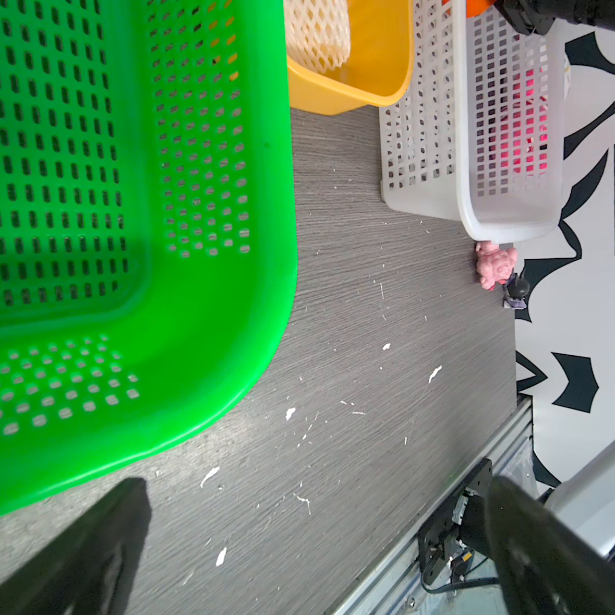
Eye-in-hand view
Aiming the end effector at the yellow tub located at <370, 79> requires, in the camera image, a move up.
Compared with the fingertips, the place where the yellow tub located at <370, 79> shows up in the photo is higher.
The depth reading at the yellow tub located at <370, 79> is 280 mm.
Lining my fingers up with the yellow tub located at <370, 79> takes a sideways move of 50 mm right.
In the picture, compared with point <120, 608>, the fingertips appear higher.
